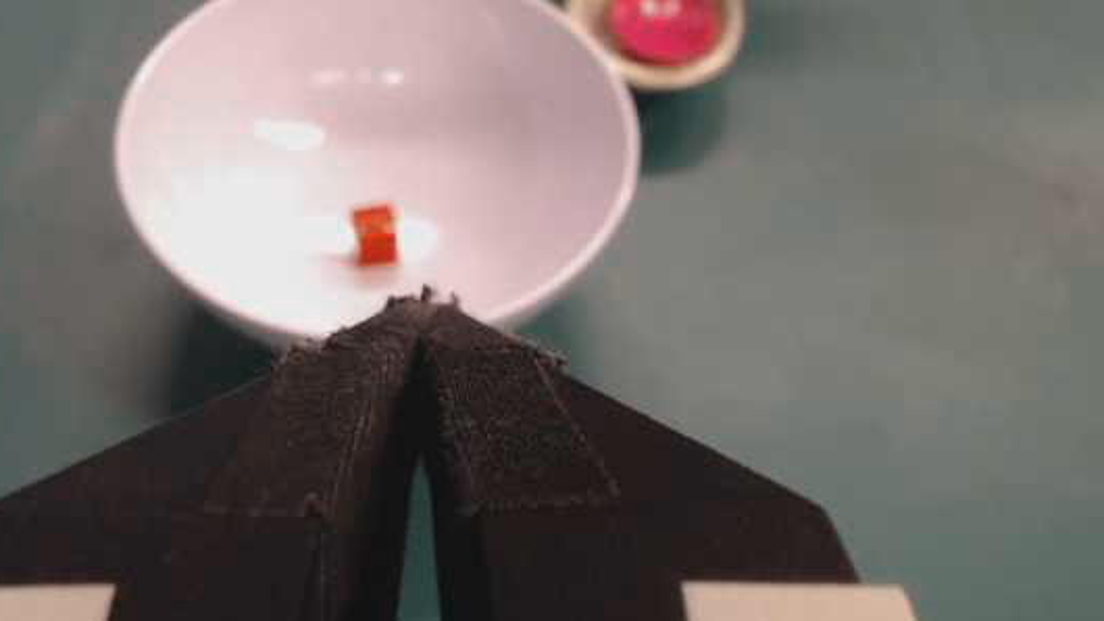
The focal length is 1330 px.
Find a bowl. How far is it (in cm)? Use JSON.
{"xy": [398, 92], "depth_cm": 39.1}
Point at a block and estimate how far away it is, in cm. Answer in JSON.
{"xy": [378, 232], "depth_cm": 35.8}
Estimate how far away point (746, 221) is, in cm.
38.9
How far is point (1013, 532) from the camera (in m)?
0.33
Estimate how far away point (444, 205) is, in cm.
38.4
